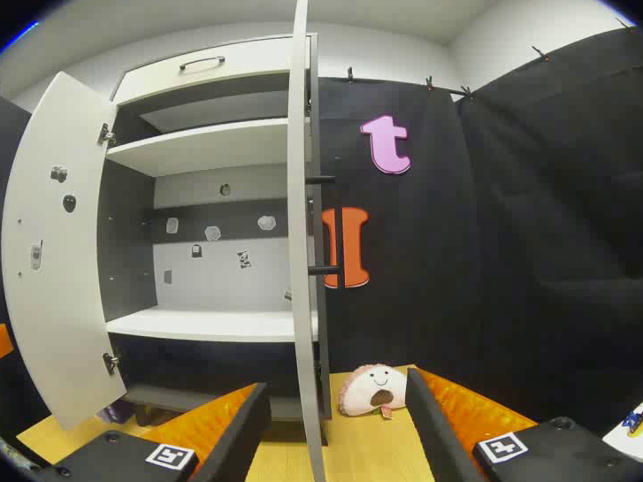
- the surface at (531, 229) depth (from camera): 845 millimetres
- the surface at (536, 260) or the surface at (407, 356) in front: the surface at (536, 260)
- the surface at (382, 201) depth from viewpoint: 1076 millimetres
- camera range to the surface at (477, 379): 975 millimetres
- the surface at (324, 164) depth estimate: 1068 millimetres
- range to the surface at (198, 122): 790 millimetres
